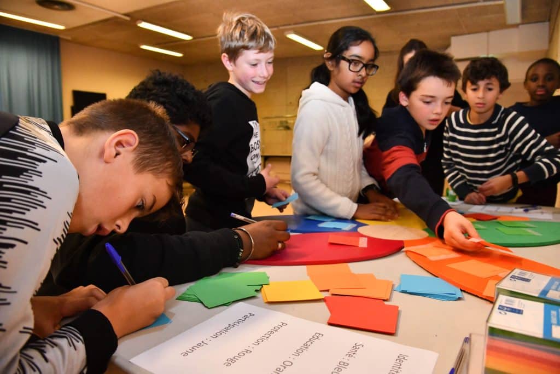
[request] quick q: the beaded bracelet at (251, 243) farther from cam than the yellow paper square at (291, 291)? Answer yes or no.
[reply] yes
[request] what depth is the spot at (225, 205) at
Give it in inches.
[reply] I'd estimate 49.2 in.
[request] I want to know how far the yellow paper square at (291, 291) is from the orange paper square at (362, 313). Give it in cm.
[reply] I get 11.4 cm.
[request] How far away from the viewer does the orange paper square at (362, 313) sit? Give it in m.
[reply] Maybe 0.646 m.
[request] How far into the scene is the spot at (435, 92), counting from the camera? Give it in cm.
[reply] Somewhere near 125.9 cm.
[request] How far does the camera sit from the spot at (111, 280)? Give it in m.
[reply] It's roughly 0.717 m from the lens.
